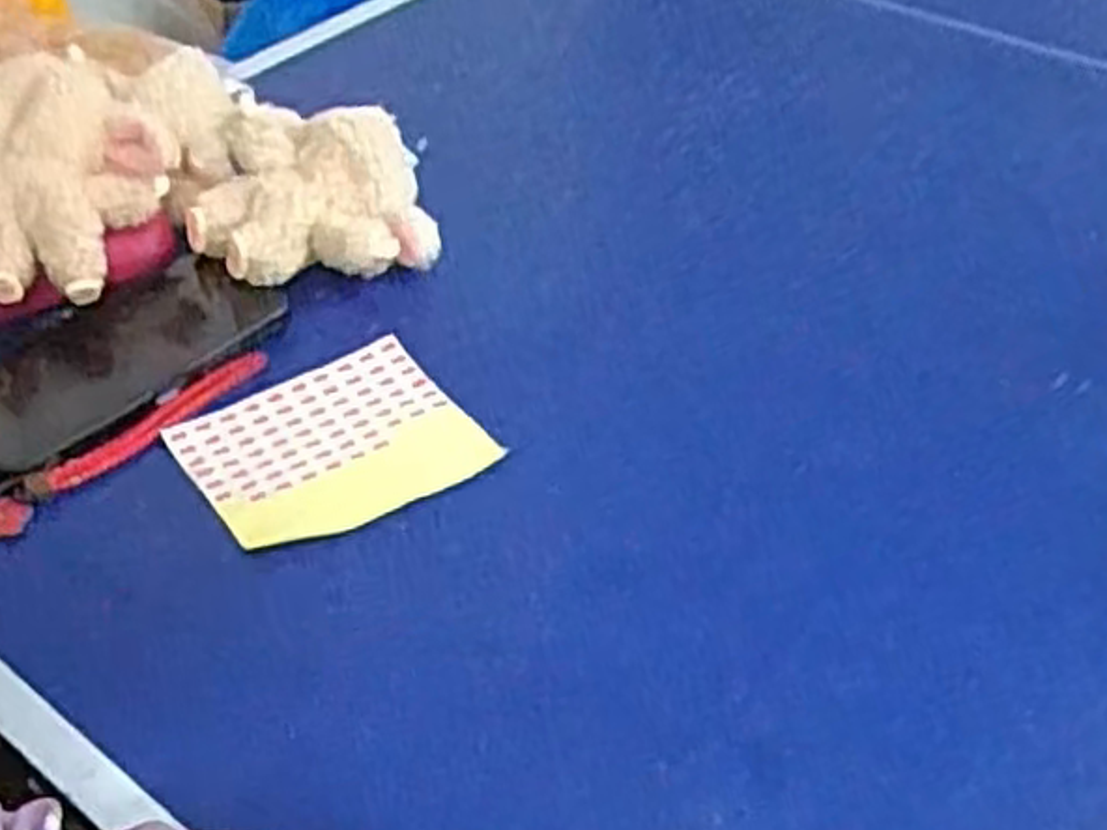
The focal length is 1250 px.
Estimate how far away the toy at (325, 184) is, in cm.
63.5
